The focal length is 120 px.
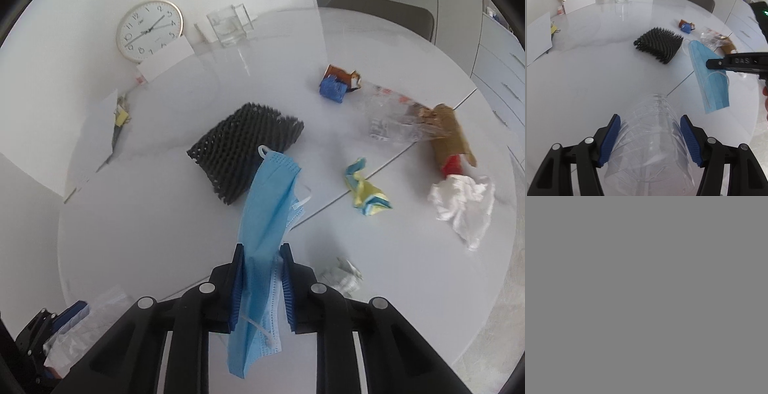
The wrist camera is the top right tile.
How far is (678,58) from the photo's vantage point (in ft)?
0.98

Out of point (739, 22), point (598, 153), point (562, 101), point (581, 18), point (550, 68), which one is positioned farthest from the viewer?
point (739, 22)

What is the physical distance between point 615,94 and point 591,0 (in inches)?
25.38

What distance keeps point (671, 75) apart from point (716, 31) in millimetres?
405

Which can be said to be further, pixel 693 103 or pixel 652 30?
pixel 652 30

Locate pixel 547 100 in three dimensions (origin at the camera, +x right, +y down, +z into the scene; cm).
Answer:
(-23.6, 1.3, 20.9)

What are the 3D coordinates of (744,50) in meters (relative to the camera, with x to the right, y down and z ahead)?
(0.466, -0.216, 0.395)

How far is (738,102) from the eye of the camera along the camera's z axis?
0.26m

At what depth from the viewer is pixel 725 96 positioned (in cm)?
18.1

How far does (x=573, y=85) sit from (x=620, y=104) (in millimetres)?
122

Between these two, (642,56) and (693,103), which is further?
(642,56)

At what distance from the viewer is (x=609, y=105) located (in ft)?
0.74

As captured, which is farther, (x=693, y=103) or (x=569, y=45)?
(x=569, y=45)

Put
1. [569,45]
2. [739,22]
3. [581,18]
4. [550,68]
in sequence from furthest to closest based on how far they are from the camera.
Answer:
[739,22] → [581,18] → [569,45] → [550,68]

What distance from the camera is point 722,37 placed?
29.6 cm

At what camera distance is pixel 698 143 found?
0.08m

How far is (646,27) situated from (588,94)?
0.29 m

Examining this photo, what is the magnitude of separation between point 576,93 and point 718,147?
261 millimetres

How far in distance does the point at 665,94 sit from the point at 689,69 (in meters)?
0.10

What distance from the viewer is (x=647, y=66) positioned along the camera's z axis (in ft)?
0.91

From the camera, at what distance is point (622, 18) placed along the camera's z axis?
0.39m

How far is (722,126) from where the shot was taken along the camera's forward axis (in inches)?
8.76

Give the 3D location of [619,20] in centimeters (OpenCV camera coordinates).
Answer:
(-11.1, -29.5, 37.8)
